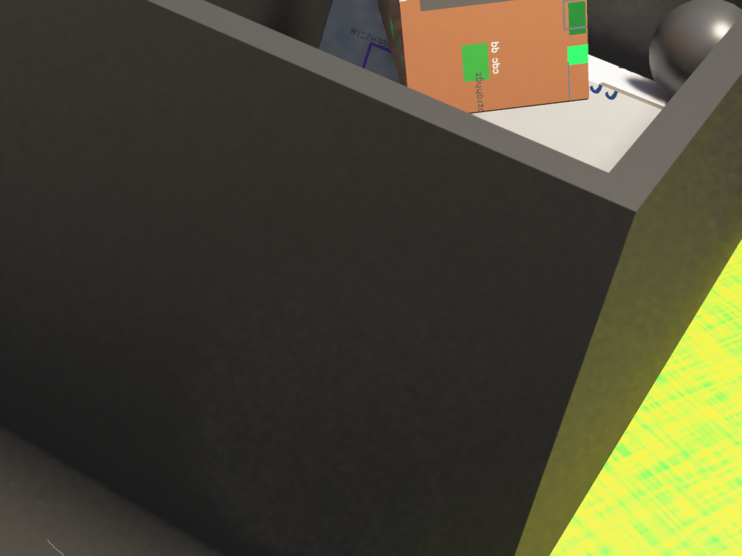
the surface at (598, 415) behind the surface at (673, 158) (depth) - 0.105 m.
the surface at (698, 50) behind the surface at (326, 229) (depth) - 0.244 m.
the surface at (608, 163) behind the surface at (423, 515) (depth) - 0.230 m.
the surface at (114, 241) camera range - 0.455 m.
